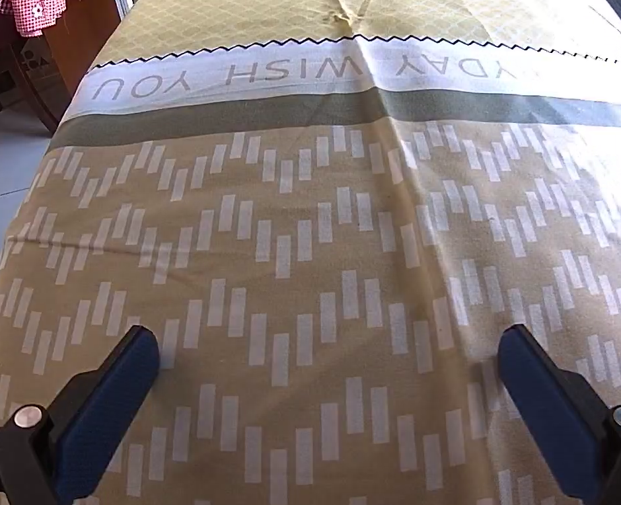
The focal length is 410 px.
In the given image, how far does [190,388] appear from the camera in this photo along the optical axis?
0.111 m

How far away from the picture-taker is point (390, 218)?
5.49 inches

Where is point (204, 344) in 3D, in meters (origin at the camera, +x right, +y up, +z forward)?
(-0.032, -0.028, 0.118)

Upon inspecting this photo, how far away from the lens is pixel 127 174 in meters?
0.155

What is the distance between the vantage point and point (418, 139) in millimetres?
159

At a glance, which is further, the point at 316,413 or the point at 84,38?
the point at 84,38

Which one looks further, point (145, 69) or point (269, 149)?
point (145, 69)

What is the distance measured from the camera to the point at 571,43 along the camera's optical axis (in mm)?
210

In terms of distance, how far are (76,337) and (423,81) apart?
18.5 centimetres

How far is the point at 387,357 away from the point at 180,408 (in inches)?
2.44

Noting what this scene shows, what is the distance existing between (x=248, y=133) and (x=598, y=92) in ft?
0.655

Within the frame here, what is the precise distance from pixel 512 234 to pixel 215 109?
0.137 meters

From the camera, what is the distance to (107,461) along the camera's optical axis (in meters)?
0.077

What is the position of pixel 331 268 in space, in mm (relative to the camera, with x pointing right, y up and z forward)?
(7, -5, 130)

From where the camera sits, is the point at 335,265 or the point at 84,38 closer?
the point at 335,265

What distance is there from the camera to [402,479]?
96mm

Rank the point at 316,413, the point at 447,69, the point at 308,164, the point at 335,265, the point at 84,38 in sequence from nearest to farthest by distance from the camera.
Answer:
the point at 316,413, the point at 335,265, the point at 308,164, the point at 447,69, the point at 84,38

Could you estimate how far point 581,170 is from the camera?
14.9cm

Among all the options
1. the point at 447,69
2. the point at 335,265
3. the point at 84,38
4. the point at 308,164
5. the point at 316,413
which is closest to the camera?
the point at 316,413

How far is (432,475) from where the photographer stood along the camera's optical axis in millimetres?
96

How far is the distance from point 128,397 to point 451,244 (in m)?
0.110

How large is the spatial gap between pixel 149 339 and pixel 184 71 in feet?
0.482

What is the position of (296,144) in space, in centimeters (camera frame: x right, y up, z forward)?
(-0.6, 4.3, 16.0)
